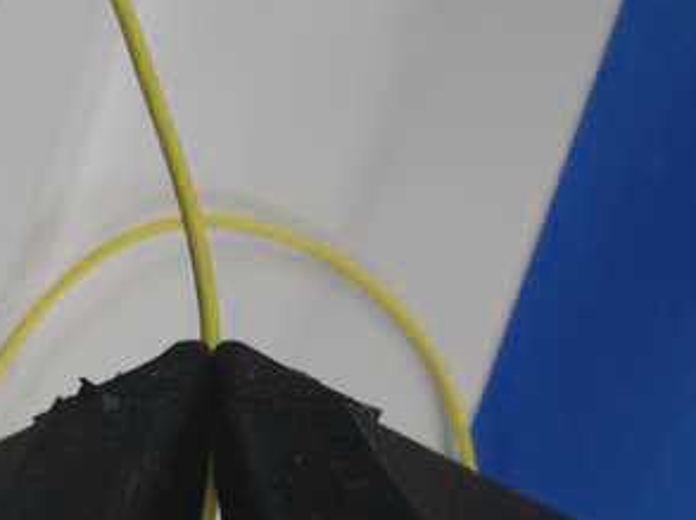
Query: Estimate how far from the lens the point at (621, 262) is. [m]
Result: Around 0.297 m.
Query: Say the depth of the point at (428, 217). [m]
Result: Around 0.282 m.
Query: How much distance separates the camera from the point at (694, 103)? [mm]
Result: Around 295 mm.
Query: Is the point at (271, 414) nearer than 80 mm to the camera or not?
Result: No.
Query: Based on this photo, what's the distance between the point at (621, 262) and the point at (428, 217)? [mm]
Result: Around 41 mm.
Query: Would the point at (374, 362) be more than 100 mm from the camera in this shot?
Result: Yes.
